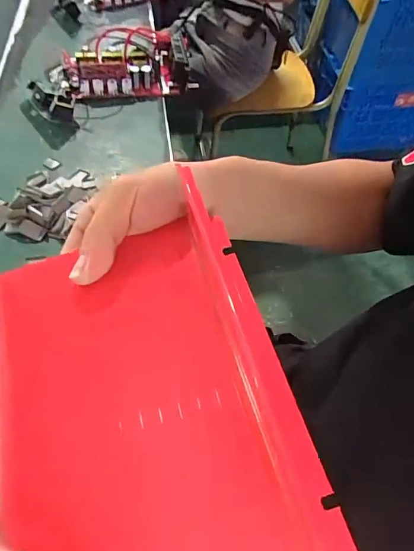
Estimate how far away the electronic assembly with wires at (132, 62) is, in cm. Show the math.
Endpoints: (48, 74), (186, 70)
Physical size ≈ 24.6 cm
Size in the image = √((186 - 48)² + (74 - 70)²) = 138 px
Focal length ≈ 380 px
Depth = focal length × physical size / size in the image = 380 × 24.6 / 138 = 67.7 cm
